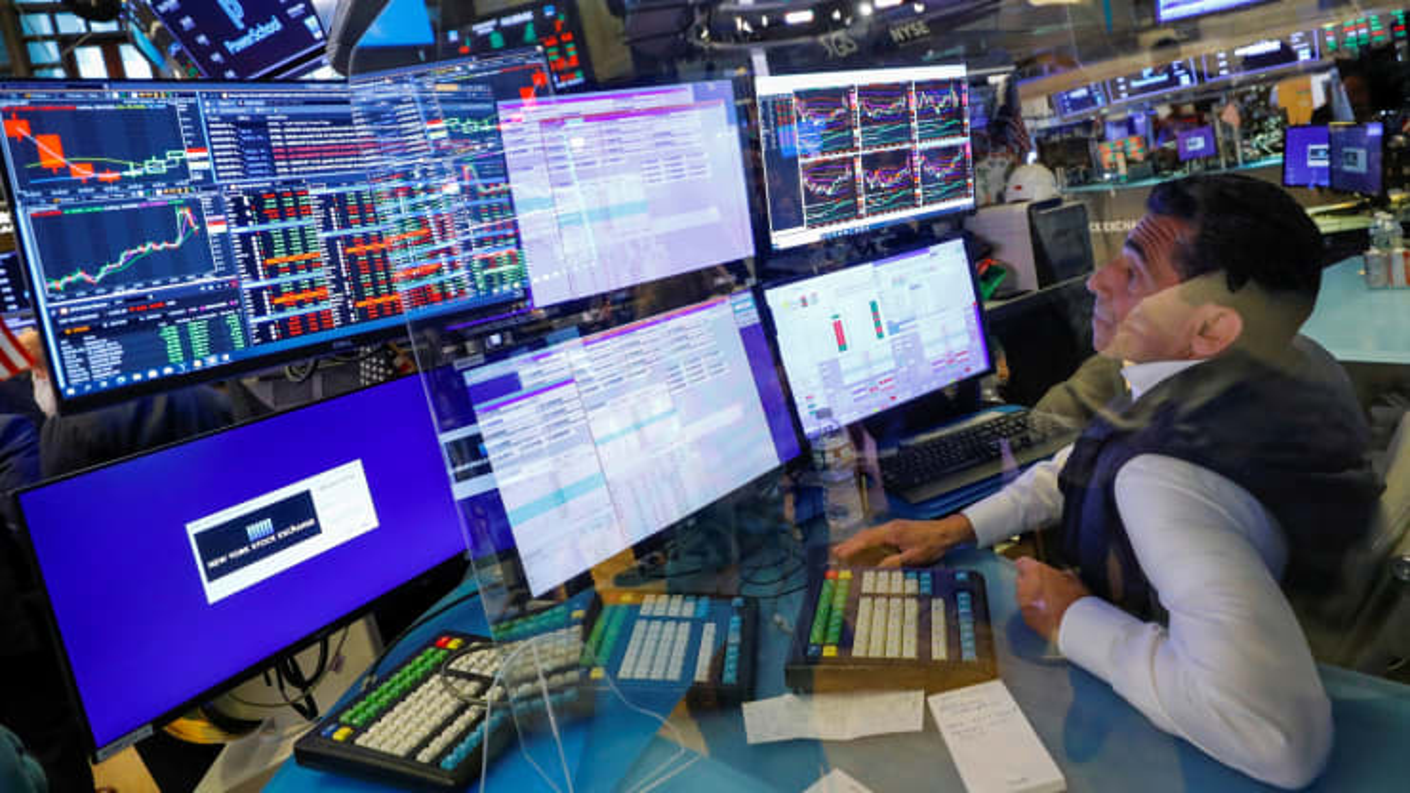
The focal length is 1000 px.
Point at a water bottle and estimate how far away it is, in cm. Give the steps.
Pixel: (837, 477)
Edges: (825, 408), (846, 536)
Span in the image = √((846 - 825)² + (536 - 408)²) = 130 px
Physical span ≈ 19.9 cm
Depth = focal length · physical span / span in the image = 1000 · 19.9 / 130 = 153.1 cm
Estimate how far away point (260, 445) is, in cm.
126.6
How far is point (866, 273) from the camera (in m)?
1.614
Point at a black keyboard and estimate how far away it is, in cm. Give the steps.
Pixel: (970, 452)
Edges: (883, 479), (1069, 427)
Span in the image = √((1069 - 883)² + (479 - 427)²) = 193 px
Physical span ≈ 28.9 cm
Depth = focal length · physical span / span in the image = 1000 · 28.9 / 193 = 149.7 cm
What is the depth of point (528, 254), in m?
1.093
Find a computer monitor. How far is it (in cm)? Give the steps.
Pixel: (233, 549)
Edges: (58, 637), (439, 450)
Span in the image = √((439 - 58)² + (637 - 450)²) = 424 px
Physical span ≈ 52.2 cm
Depth = focal length · physical span / span in the image = 1000 · 52.2 / 424 = 123.1 cm
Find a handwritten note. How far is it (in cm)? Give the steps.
Pixel: (833, 715)
Edges: (745, 721), (925, 711)
Span in the image = √((925 - 745)² + (721 - 711)²) = 180 px
Physical span ≈ 18.2 cm
Depth = focal length · physical span / span in the image = 1000 · 18.2 / 180 = 101.1 cm
